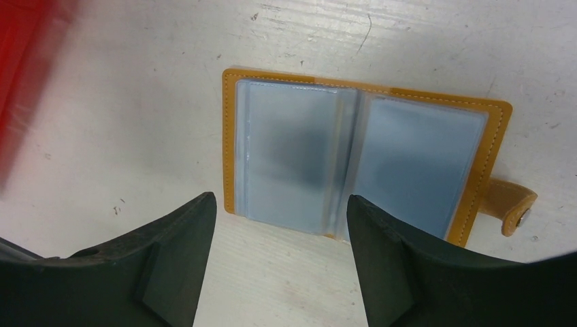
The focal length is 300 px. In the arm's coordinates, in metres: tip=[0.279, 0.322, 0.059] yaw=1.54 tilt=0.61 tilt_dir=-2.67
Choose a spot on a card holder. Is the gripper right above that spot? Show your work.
Card holder: pixel (329, 139)
Where the gripper would land: (301, 170)
Error right in the image ≈ 0.016 m
Error up in the image ≈ 0.022 m
Image right, in the arm's axes = (cos(yaw), sin(yaw)) = (cos(1.54), sin(1.54)) = (0.031, 1.000)
Image up, in the arm's axes = (-sin(yaw), cos(yaw)) = (-1.000, 0.031)
Move = error right * image right + error up * image up = 0.016 * (0.031, 1.000) + 0.022 * (-1.000, 0.031) = (-0.022, 0.017) m
New position = tip + move = (0.279, 0.322) + (-0.022, 0.017) = (0.257, 0.339) m
Distance to move = sqrt((-0.022)^2 + 0.017^2) = 0.028 m
Lined up (within 0.02 m)? 0.028 >= 0.02, so no
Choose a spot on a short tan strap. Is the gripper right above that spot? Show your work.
Short tan strap: pixel (507, 194)
Where the gripper would land: (301, 170)
Error right in the image ≈ 0.111 m
Error up in the image ≈ 0.001 m
Image right, in the arm's axes = (cos(yaw), sin(yaw)) = (cos(1.54), sin(1.54)) = (0.031, 1.000)
Image up, in the arm's axes = (-sin(yaw), cos(yaw)) = (-1.000, 0.031)
Move = error right * image right + error up * image up = 0.111 * (0.031, 1.000) + 0.001 * (-1.000, 0.031) = (0.002, 0.111) m
New position = tip + move = (0.279, 0.322) + (0.002, 0.111) = (0.281, 0.433) m
Distance to move = sqrt(0.002^2 + 0.111^2) = 0.111 m
Lined up (within 0.02 m)? 0.111 >= 0.02, so no
